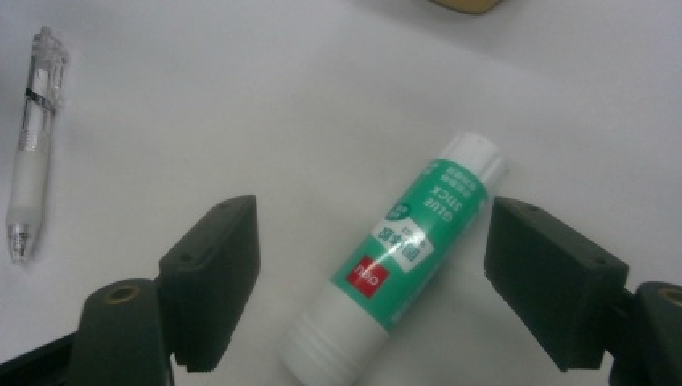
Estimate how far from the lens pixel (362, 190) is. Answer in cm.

Roughly 14 cm.

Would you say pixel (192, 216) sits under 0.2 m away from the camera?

Yep.

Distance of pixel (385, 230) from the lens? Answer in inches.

Roughly 4 in.

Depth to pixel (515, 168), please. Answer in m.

Roughly 0.14 m.

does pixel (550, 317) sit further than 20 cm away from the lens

Nope.

